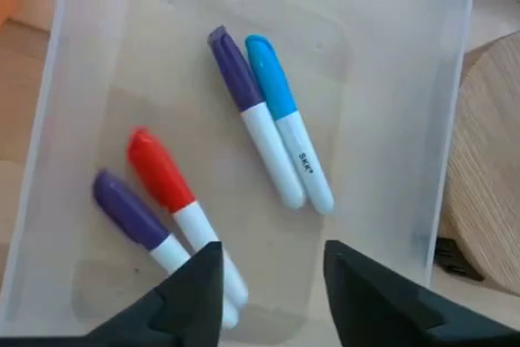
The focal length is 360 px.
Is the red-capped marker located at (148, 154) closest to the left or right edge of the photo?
Left
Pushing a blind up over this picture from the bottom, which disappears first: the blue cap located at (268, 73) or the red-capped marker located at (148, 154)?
The red-capped marker
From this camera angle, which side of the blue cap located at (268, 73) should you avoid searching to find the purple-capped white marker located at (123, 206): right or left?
Right
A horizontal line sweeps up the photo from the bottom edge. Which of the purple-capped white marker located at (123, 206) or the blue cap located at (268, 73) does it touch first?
The purple-capped white marker
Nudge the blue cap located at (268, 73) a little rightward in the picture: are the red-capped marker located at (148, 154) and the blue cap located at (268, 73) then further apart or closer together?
Further apart
